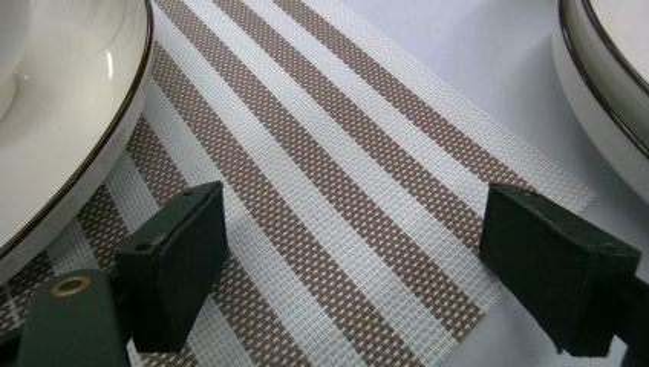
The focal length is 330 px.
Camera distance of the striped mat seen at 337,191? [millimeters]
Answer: 111 millimeters
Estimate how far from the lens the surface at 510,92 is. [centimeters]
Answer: 13.3 centimeters
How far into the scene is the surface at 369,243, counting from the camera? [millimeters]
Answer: 102 millimeters
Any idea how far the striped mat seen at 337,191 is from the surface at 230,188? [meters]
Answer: 0.036 meters
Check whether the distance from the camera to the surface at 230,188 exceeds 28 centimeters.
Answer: No
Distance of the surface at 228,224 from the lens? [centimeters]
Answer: 10.5 centimeters
